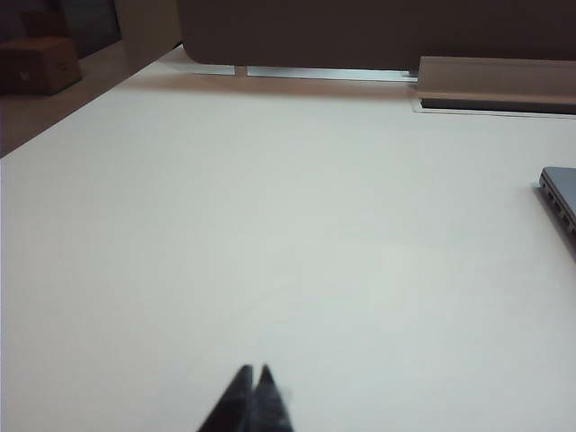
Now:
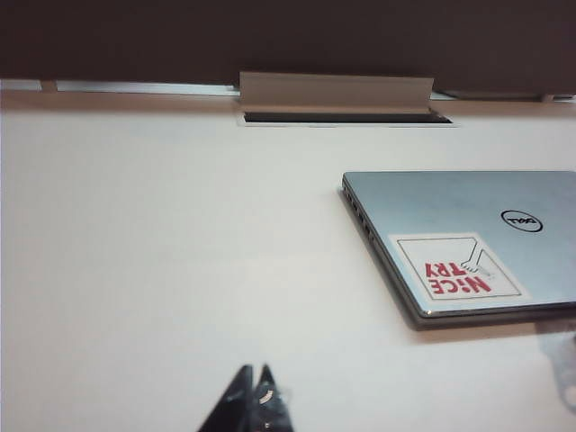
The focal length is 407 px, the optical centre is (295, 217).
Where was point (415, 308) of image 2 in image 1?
out of view
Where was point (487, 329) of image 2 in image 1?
out of view
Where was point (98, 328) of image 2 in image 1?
[284, 291]
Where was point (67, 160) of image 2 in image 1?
[256, 137]
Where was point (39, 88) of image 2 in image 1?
[232, 73]
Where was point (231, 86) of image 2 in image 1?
[407, 72]
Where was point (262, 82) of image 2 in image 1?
[444, 67]
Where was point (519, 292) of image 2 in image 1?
out of view
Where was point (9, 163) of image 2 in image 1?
[210, 136]
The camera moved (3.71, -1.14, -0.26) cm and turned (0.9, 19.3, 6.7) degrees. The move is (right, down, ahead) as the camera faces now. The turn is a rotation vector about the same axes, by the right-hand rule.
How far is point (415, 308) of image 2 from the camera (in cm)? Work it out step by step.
Match in image 1: out of view, so can't triangulate
Depth by eye: about 31.1 cm
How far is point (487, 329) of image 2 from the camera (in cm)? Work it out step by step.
Match in image 1: out of view, so can't triangulate
Depth by eye: about 32.0 cm
